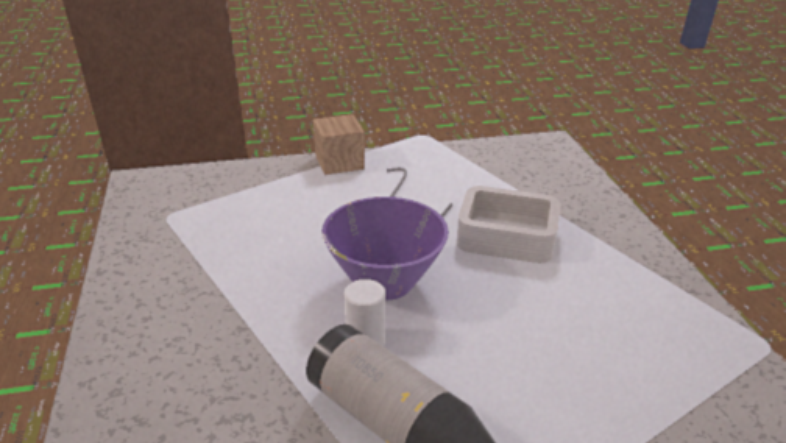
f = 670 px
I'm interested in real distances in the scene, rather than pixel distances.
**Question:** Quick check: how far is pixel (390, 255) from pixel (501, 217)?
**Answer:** 4.8 inches

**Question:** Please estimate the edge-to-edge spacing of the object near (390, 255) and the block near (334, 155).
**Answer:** 5.6 inches

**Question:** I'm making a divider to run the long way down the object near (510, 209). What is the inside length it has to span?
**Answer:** 2.7 inches

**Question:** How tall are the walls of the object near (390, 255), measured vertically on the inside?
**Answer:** 1.8 inches

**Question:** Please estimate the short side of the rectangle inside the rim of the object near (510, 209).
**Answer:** 2.1 inches

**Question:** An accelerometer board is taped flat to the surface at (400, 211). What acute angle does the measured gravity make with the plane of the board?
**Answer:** 23 deg

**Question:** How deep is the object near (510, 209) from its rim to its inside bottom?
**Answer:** 0.8 inches

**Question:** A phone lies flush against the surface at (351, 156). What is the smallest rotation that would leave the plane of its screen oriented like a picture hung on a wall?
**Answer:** 0 deg

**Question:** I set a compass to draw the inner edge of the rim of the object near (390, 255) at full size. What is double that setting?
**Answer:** 3.7 inches

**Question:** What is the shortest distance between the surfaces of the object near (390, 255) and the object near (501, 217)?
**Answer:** 1.6 inches

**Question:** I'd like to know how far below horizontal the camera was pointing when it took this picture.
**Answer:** 33 deg

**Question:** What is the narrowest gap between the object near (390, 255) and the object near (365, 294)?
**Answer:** 0.4 inches

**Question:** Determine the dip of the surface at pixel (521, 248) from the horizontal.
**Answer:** 90 deg

